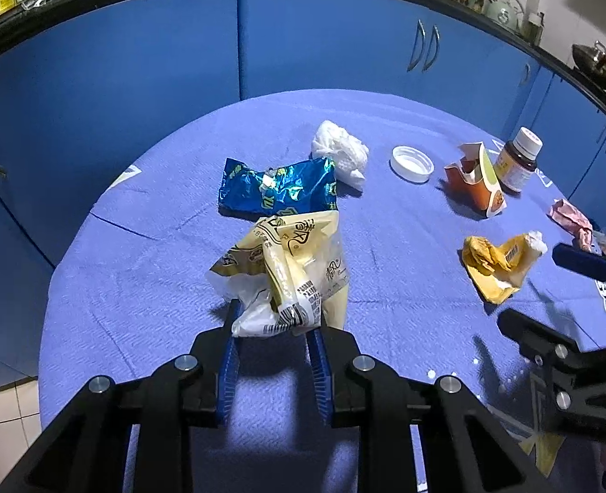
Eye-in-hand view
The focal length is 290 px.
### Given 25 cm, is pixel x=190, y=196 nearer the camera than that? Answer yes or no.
Yes.

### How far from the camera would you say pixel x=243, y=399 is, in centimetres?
11.6 cm.

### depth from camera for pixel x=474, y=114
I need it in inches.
29.1 in.

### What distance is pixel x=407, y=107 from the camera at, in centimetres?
32.8 cm.

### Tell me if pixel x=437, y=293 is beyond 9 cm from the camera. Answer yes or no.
Yes.

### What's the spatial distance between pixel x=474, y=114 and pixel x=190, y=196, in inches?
36.7 in.

